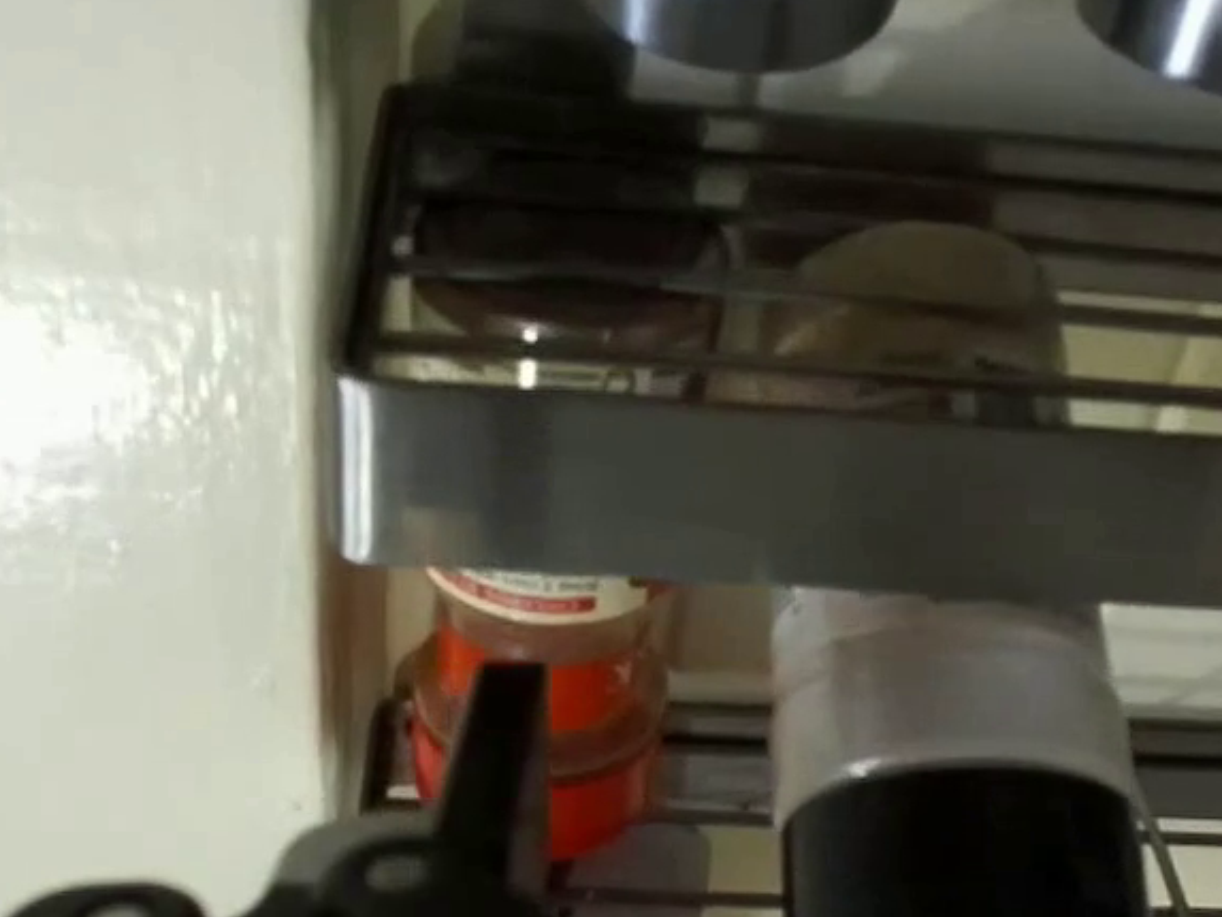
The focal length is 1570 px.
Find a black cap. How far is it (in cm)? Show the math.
Pixel: (962, 869)
Endpoints: (786, 907), (1143, 879)
Span in pixels = √((1143 - 786)² + (907 - 879)²) = 358 px
Physical span ≈ 4.1 cm
Depth = focal length × physical span / span in pixels = 1570 × 4.1 / 358 = 18.0 cm
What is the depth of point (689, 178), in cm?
22.5
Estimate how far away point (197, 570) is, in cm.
25.7
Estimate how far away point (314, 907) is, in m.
0.113
